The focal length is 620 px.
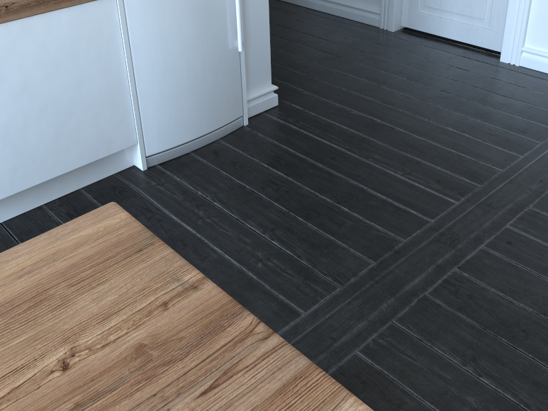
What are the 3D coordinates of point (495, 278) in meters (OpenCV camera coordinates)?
(0.75, 0.24, 2.17)

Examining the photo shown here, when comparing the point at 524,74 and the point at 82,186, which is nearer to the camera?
the point at 82,186

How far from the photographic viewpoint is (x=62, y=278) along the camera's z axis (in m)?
1.14

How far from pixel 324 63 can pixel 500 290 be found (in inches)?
81.2

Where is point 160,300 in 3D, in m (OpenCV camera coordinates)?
(-0.19, 0.16, 1.09)

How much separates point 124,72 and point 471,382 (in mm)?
1702

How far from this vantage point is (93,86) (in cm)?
245

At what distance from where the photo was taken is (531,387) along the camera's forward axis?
1813 millimetres

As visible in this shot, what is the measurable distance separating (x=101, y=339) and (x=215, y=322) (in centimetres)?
18

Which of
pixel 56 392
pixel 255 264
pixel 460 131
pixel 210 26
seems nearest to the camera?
pixel 56 392

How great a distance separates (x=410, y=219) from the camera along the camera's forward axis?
2.45 metres

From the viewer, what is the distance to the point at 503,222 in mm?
2421

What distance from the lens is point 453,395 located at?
1.80 m

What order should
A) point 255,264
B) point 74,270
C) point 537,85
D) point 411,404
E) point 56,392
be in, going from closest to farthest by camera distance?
point 56,392
point 74,270
point 411,404
point 255,264
point 537,85

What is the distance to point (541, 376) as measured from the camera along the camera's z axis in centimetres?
184

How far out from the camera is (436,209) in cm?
250

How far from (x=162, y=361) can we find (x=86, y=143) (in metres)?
1.74

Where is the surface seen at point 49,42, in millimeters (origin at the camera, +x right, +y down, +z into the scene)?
(-832, -603, 2245)

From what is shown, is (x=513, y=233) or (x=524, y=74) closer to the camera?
(x=513, y=233)

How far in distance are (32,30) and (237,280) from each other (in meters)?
1.16

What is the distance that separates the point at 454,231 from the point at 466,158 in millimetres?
566

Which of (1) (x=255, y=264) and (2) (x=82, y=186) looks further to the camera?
(2) (x=82, y=186)

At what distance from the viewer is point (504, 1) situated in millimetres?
3615
